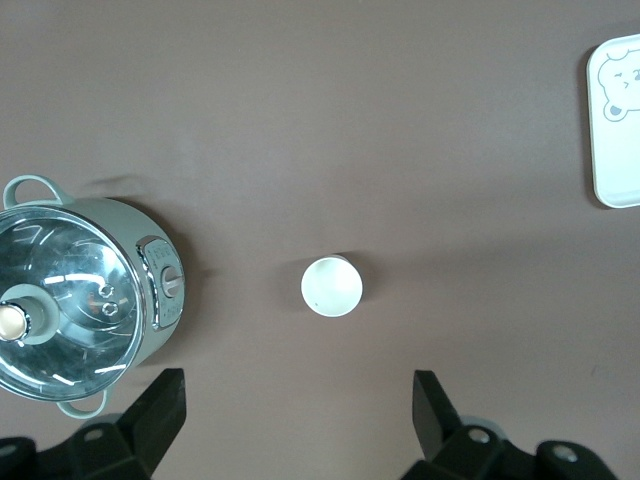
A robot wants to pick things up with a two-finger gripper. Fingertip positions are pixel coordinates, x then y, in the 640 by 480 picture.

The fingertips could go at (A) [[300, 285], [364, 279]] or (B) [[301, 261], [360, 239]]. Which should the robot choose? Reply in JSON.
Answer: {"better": "A", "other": "slips"}

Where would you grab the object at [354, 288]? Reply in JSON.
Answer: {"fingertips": [[299, 277], [364, 284]]}

